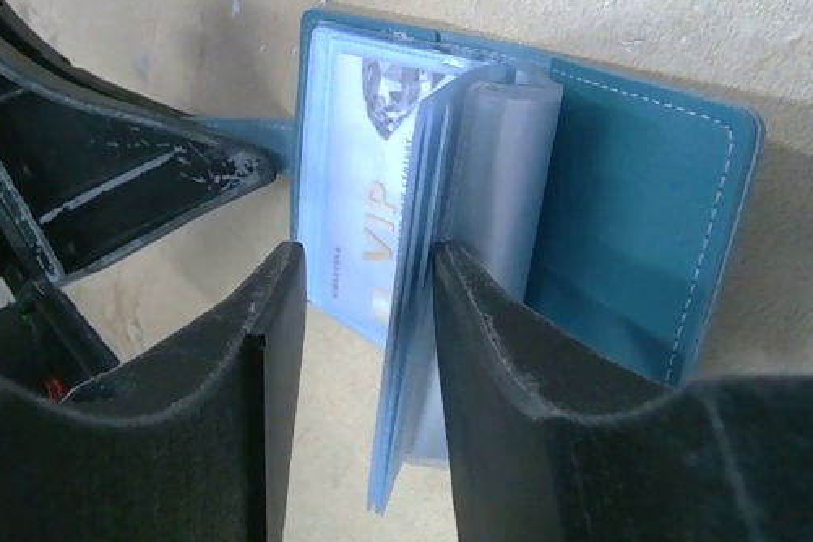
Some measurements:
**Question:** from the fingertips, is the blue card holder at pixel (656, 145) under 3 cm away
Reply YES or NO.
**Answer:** NO

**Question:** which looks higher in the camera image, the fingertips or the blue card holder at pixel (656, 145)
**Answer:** the blue card holder at pixel (656, 145)

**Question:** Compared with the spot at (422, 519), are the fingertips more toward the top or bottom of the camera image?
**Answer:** top

